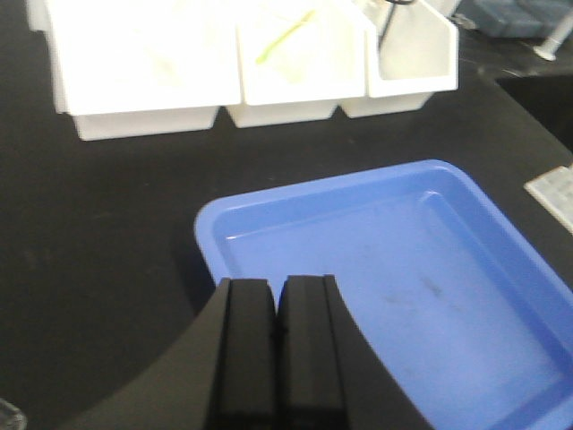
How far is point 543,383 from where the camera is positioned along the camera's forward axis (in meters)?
0.384

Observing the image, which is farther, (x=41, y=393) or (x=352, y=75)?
(x=352, y=75)

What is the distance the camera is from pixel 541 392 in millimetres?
377

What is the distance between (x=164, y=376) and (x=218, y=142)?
41.2 centimetres

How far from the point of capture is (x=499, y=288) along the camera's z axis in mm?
445

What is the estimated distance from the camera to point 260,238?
0.401 metres

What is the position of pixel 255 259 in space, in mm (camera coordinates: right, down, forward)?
(-17, 53, 385)

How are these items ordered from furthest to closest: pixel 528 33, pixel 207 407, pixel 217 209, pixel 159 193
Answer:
pixel 528 33 > pixel 159 193 > pixel 217 209 > pixel 207 407

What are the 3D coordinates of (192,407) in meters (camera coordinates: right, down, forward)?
(-0.012, 0.029, 0.063)

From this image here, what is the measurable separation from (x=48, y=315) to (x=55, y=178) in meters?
0.127

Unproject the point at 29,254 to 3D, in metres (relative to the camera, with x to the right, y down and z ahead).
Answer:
(-0.183, 0.042, 0.335)

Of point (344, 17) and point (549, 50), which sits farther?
point (549, 50)

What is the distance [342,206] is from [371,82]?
159mm

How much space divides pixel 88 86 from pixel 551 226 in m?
0.540

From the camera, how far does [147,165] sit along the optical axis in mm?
423

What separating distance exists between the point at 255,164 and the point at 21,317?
9.87 inches

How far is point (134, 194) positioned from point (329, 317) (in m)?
0.335

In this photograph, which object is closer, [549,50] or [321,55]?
[321,55]

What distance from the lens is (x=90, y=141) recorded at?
42.3cm

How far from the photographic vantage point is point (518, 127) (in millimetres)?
688

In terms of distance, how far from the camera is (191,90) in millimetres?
411

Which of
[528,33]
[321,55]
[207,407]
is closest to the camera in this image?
[207,407]

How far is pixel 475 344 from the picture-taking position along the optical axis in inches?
15.48
